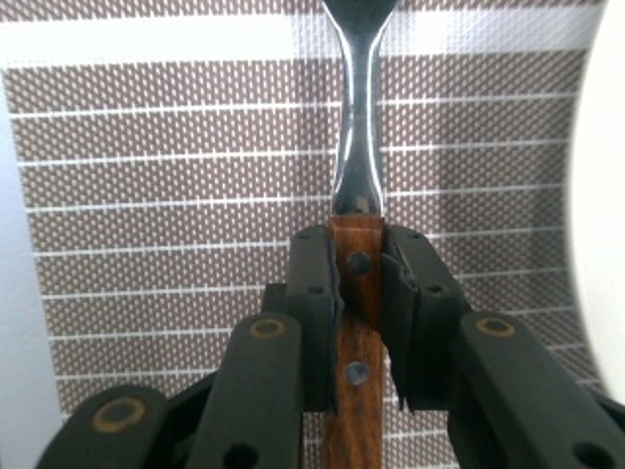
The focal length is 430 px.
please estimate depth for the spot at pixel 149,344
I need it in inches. 5.1
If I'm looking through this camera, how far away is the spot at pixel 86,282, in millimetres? 126
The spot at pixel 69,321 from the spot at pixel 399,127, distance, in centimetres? 11.3
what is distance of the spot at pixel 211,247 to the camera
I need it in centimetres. 12.5
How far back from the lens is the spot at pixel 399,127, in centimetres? 12.0
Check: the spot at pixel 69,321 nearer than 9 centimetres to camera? Nope
